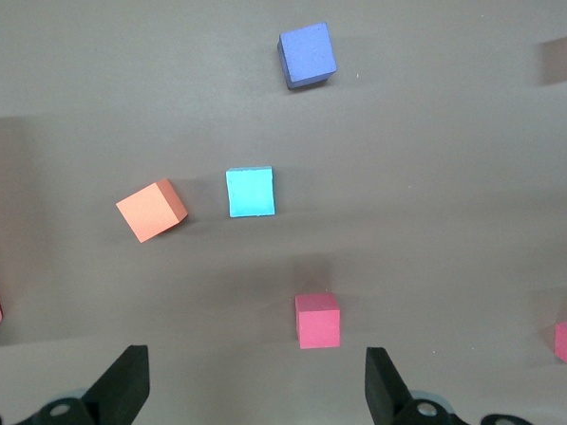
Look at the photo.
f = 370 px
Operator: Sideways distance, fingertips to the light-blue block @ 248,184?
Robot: left by 3.4 centimetres
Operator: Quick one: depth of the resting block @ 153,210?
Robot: 47.1 centimetres
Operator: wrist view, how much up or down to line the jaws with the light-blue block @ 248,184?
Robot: up by 7.6 centimetres
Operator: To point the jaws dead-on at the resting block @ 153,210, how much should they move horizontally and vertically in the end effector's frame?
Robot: left by 15.5 centimetres; up by 4.3 centimetres
